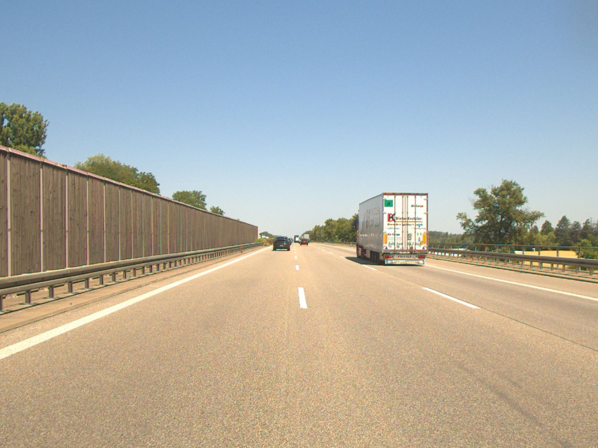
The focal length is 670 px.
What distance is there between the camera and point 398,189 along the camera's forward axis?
36.6m

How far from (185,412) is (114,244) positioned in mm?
19816

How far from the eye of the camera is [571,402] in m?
6.12

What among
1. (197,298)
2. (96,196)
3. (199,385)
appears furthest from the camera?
(96,196)

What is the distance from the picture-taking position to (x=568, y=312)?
1354 centimetres

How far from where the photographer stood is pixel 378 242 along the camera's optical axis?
39.5 m

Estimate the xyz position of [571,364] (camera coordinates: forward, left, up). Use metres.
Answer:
(7.95, -3.29, -1.61)

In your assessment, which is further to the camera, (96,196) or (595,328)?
(96,196)

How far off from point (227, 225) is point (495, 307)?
176ft

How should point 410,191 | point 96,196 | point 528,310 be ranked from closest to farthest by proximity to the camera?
point 528,310
point 96,196
point 410,191

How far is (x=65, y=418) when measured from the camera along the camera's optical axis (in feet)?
18.6

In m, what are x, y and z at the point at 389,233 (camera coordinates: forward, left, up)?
(36.71, -4.97, -0.49)

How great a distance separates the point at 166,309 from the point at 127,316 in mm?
1316

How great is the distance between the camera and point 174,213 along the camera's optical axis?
3723 centimetres

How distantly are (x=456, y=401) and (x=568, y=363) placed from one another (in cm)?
266

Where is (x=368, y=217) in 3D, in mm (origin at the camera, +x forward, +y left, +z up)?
(45220, -4736, 390)

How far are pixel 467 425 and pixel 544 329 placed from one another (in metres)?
6.02

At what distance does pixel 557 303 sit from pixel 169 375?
11.1m

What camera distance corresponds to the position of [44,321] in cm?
1190

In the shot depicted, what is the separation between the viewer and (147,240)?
30390mm

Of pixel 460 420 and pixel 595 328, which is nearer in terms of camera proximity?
pixel 460 420

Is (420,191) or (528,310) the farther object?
(420,191)

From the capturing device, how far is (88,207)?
21802 millimetres
